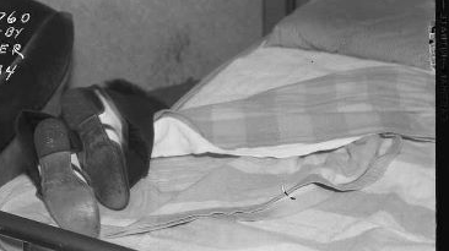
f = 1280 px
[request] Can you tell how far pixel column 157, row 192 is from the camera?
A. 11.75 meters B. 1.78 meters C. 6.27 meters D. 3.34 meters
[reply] D. 3.34 meters
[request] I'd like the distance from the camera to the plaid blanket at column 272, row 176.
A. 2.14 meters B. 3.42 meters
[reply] B. 3.42 meters
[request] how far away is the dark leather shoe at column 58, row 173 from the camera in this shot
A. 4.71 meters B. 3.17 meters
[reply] B. 3.17 meters
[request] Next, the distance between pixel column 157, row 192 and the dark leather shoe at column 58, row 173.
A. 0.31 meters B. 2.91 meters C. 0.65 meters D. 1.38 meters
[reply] A. 0.31 meters
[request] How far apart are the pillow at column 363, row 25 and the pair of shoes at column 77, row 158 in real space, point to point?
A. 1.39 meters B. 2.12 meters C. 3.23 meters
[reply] A. 1.39 meters
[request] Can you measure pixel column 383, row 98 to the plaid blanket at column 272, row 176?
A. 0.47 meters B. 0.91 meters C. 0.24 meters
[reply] A. 0.47 meters
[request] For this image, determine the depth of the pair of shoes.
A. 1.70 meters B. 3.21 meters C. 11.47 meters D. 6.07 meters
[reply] B. 3.21 meters
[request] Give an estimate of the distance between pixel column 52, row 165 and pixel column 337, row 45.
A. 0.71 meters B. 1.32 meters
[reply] B. 1.32 meters
